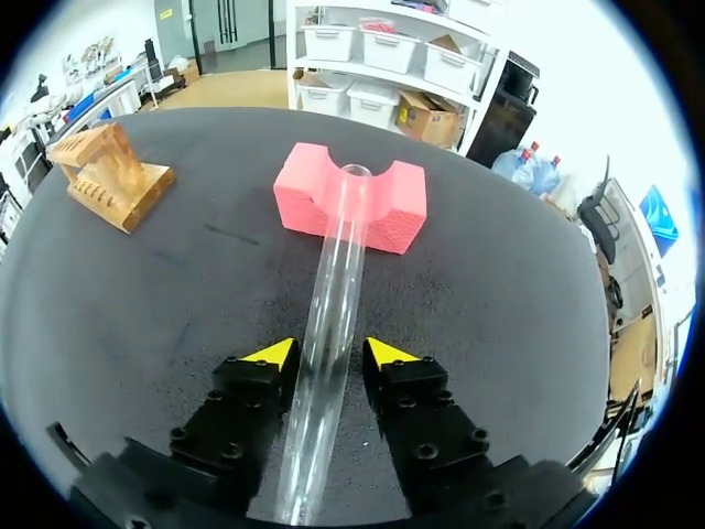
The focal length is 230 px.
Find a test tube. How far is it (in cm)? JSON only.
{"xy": [314, 416], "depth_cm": 8.5}
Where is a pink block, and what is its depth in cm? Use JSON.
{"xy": [306, 186], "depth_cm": 11.8}
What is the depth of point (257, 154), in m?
0.188
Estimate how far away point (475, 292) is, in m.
0.138
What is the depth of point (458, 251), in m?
0.153
